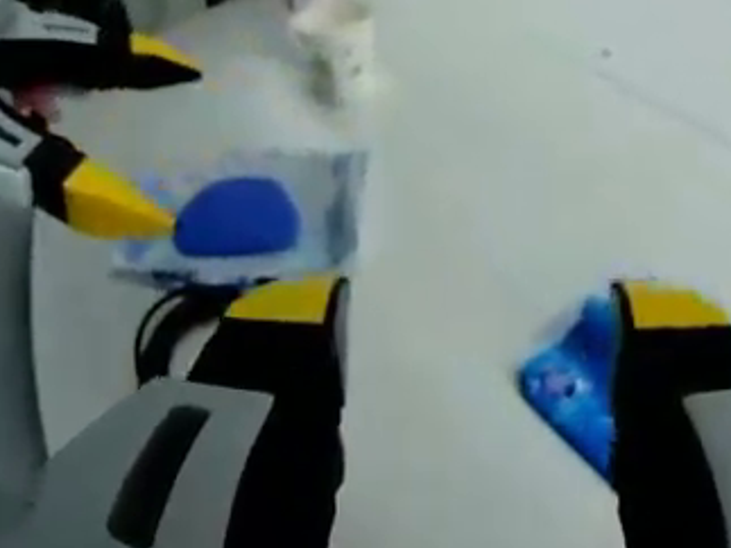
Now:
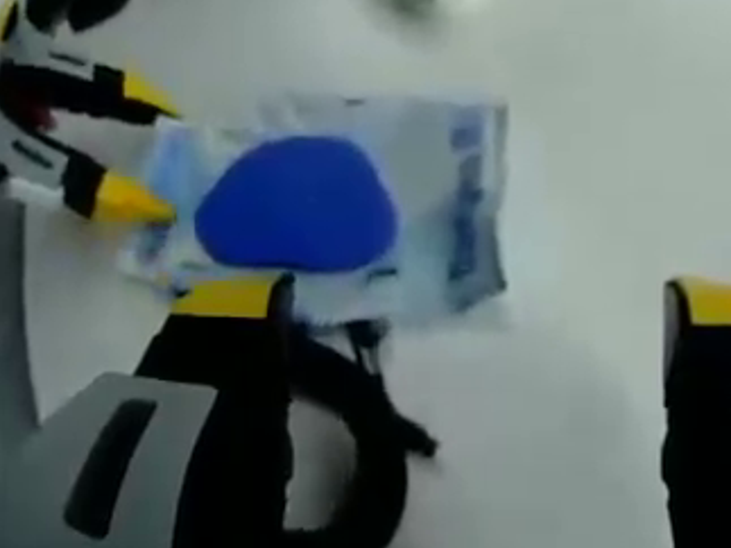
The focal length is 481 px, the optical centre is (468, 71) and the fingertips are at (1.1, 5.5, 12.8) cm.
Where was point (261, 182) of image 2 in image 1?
[215, 203]
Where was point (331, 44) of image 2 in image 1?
[267, 117]
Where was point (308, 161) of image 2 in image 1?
[248, 193]
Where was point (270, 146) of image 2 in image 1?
[223, 182]
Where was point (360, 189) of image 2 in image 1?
[277, 207]
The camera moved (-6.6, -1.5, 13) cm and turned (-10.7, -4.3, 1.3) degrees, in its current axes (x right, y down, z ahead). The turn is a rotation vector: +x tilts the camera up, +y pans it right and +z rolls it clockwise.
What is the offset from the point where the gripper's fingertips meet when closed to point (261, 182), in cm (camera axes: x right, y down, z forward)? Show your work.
In image 1: (215, 203)
Lens distortion: too large to triangulate
Depth ~ 22.7 cm
Right of the camera ~ -10.7 cm
Down from the camera ~ 5.7 cm
From the fingertips = (right, down, depth) - fingertips = (-10.7, 5.7, 22.7) - (1.1, 5.5, 12.8) = (-11.8, 0.2, 9.9) cm
Would closing now pinch that exact spot? no
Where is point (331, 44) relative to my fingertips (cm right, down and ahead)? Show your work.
In image 1: (267, 117)
Lens distortion: too large to triangulate
Depth ~ 31.5 cm
Right of the camera ~ -9.2 cm
Down from the camera ~ -1.8 cm
From the fingertips = (right, down, depth) - fingertips = (-9.2, -1.8, 31.5) - (1.1, 5.5, 12.8) = (-10.3, -7.3, 18.7) cm
Would closing now pinch that exact spot? no
